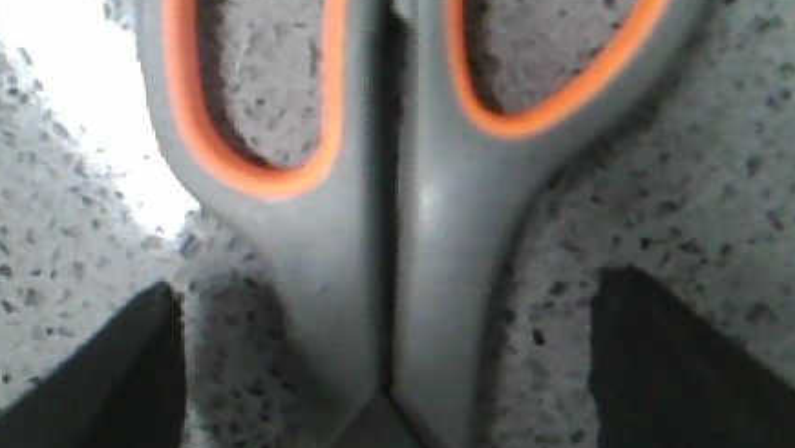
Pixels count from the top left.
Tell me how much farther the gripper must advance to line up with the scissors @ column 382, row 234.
0.012 metres

